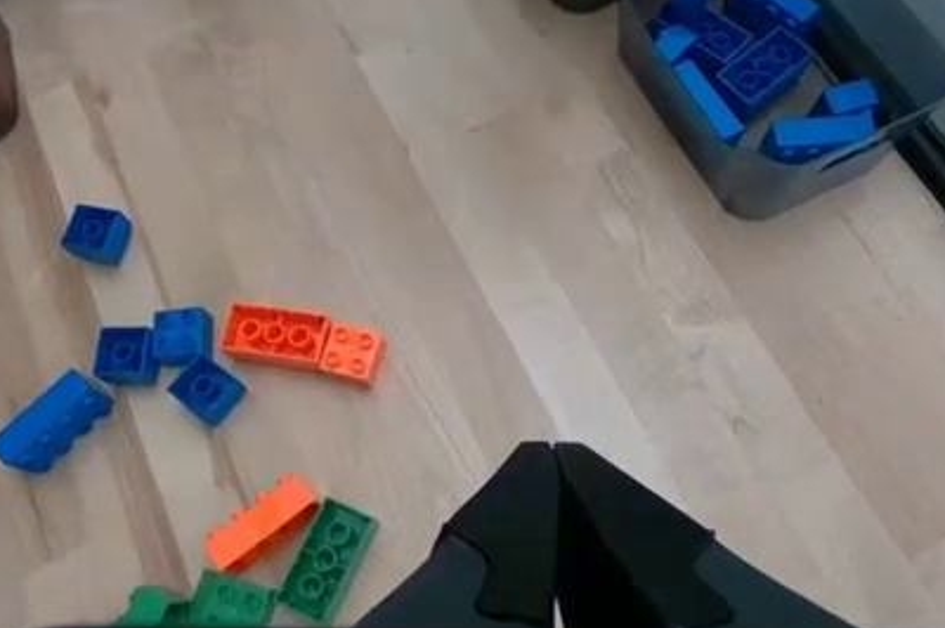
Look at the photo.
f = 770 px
Lengthwise, the blue block at column 60, row 416 comes in at around 6.4 centimetres.
The blue block at column 60, row 416 measures 3.3 centimetres across.
Along the camera's viewing axis, the small green block at column 154, row 603 is 41.6 centimetres out.
The actual distance between the blue block at column 60, row 416 and the small green block at column 154, row 603 is close to 12.8 centimetres.
